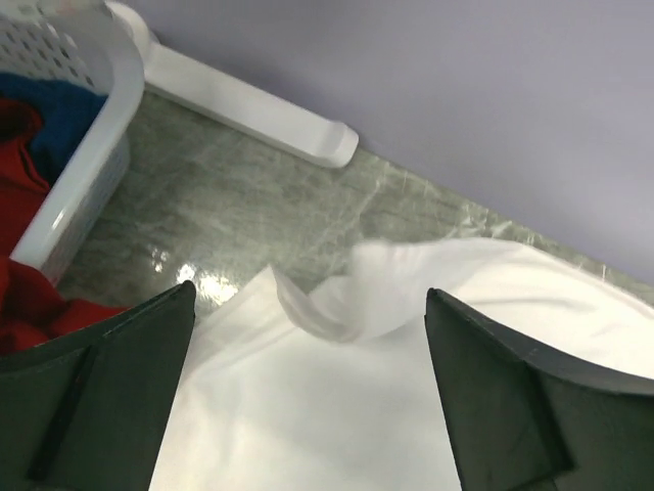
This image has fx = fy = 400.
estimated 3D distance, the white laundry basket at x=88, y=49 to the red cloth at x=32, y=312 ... 13.7 cm
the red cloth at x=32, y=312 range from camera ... 16.6 cm
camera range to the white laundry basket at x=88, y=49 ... 20.8 cm
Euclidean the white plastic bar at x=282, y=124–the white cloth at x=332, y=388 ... 19.0 cm
